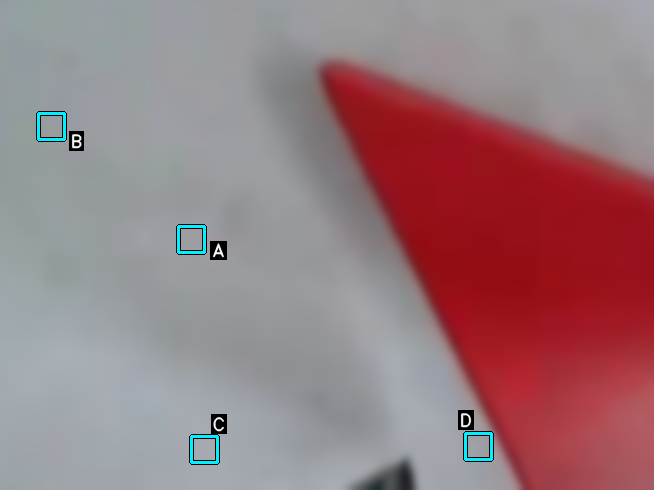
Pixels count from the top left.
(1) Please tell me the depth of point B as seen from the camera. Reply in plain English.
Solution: The camera is 4.7 in from point B.
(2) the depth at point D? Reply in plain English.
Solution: Around 4.9 in.
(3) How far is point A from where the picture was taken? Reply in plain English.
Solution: Depth: 4.8 in.
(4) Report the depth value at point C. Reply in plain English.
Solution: Somewhere near 5.1 in.
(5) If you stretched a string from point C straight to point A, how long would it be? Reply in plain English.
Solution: I get 1.1 in.
